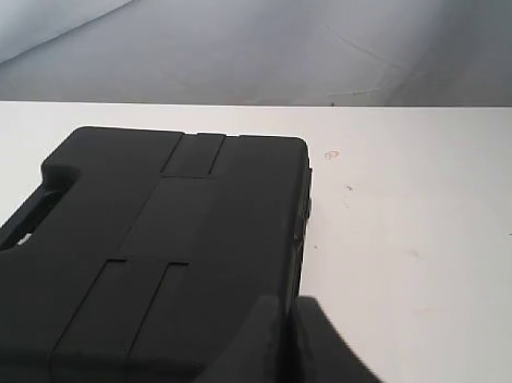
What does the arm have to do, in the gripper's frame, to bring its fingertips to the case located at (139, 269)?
8.4 cm to the left, then 7.3 cm down, then 19.7 cm forward
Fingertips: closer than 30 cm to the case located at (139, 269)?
yes
